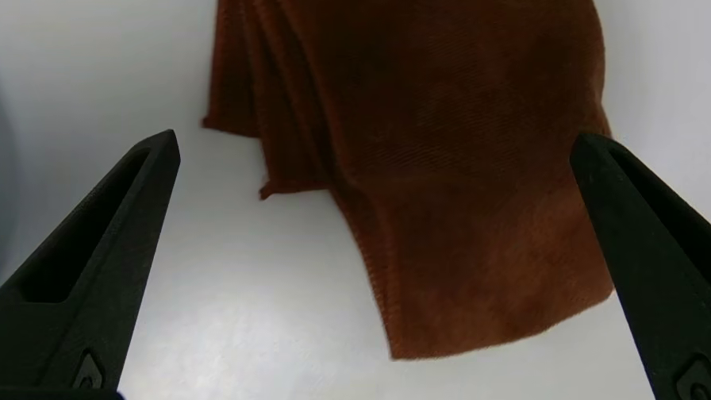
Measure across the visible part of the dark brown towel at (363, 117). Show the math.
True size ~ 15.5 cm
Edges: (205, 121), (603, 113)
Size in the image = sqrt((603 - 205)**2 + (121 - 113)**2) = 398 px
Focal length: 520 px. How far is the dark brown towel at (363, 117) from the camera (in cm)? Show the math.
Depth = focal length * true size / size in the image = 520 * 15.5 / 398 = 20.3 cm
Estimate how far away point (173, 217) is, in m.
0.208
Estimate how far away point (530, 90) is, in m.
0.194
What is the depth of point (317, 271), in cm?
21.8
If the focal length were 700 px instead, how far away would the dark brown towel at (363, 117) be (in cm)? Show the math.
Depth = focal length * true size / size in the image = 700 * 15.5 / 398 = 27.3 cm
